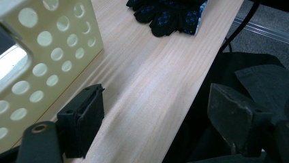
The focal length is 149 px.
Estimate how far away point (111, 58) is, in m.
0.147
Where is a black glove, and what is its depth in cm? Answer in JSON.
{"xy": [163, 15], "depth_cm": 16.5}
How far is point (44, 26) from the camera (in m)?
0.083
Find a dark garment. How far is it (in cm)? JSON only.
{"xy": [245, 84], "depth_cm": 22.4}
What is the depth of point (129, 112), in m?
0.122
